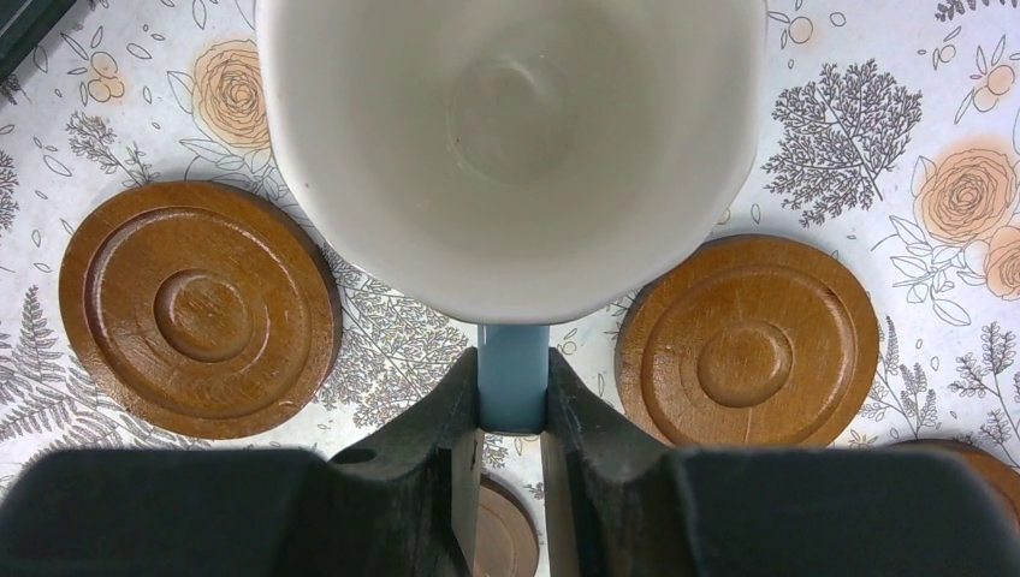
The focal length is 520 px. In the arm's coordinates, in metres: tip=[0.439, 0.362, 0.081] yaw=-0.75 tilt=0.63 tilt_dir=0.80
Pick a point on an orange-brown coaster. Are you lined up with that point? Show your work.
Orange-brown coaster: pixel (200, 299)
Spot straight below the gripper: (512, 358)
Error right in the image: about -0.129 m
Error up in the image: about 0.002 m
Image right, in the arm's axes = (cos(yaw), sin(yaw)) = (cos(-0.75), sin(-0.75)) = (0.732, -0.682)
Image up, in the arm's axes = (-sin(yaw), cos(yaw)) = (0.682, 0.732)
Move = error right * image right + error up * image up = -0.129 * (0.732, -0.682) + 0.002 * (0.682, 0.732) = (-0.093, 0.089) m
Target = tip + move = (0.439, 0.362) + (-0.093, 0.089) = (0.346, 0.451) m
Length of the move = sqrt((-0.093)^2 + 0.089^2) = 0.129 m
Lined up (within 0.02 m)? 0.129 >= 0.02, so no
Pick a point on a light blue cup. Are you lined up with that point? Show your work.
Light blue cup: pixel (515, 137)
Spot straight below the gripper: (512, 358)
Error right in the image: about 0.002 m
Error up in the image: about 0.059 m
Image right, in the arm's axes = (cos(yaw), sin(yaw)) = (cos(-0.75), sin(-0.75)) = (0.732, -0.682)
Image up, in the arm's axes = (-sin(yaw), cos(yaw)) = (0.682, 0.732)
Move = error right * image right + error up * image up = 0.002 * (0.732, -0.682) + 0.059 * (0.682, 0.732) = (0.042, 0.042) m
Target = tip + move = (0.439, 0.362) + (0.042, 0.042) = (0.481, 0.404) m
Length of the move = sqrt(0.042^2 + 0.042^2) = 0.059 m
Lined up (within 0.02 m)? 0.059 >= 0.02, so no
